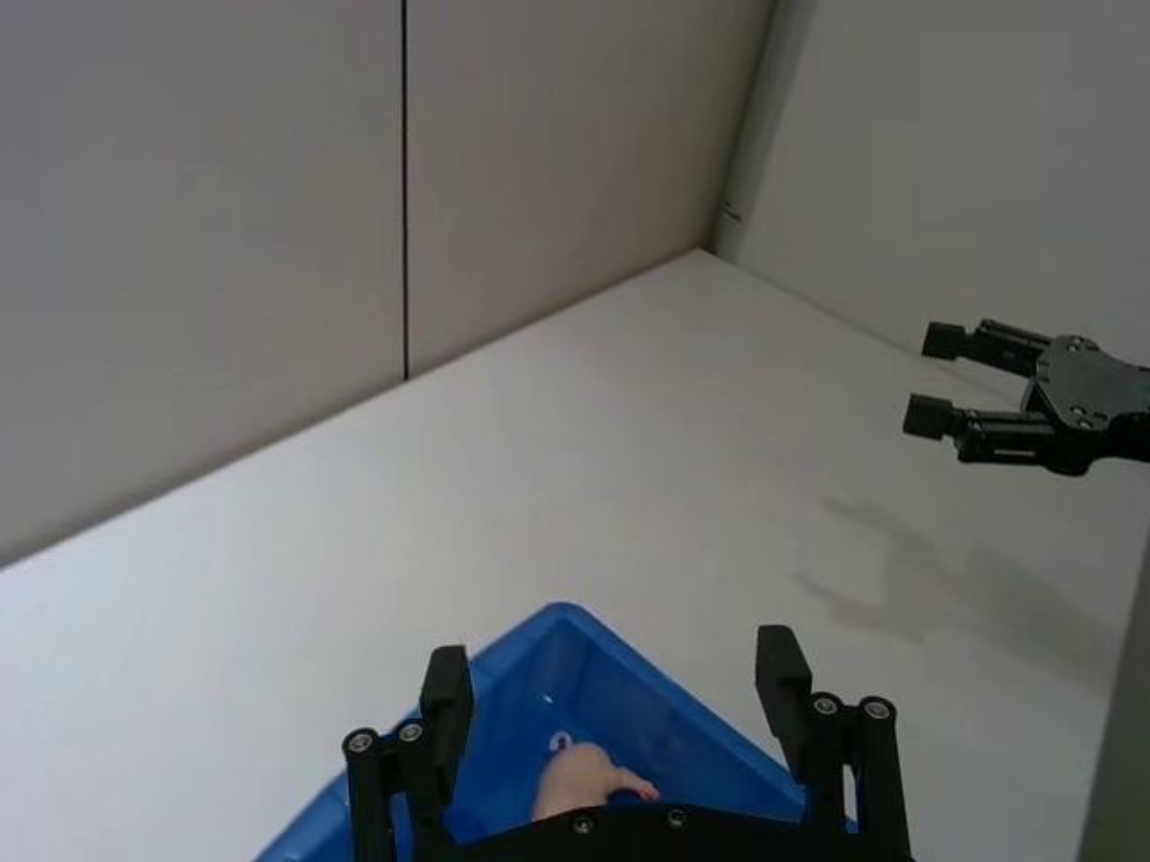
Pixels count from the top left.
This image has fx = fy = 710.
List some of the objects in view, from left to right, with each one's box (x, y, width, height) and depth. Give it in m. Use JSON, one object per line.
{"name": "blue plastic bin", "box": [259, 603, 544, 259], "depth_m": 0.332}
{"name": "pink pig toy", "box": [532, 743, 127, 78], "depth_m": 0.300}

